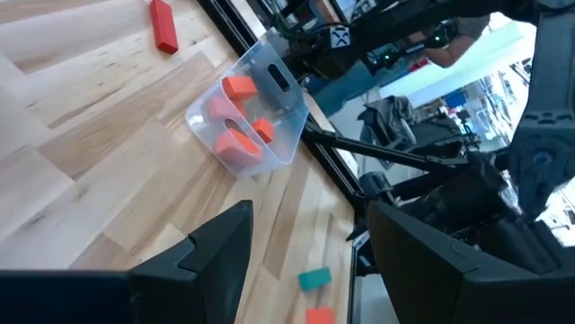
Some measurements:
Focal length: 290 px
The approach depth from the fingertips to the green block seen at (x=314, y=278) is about twenty-seven centimetres.
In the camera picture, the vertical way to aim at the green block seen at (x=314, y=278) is down.
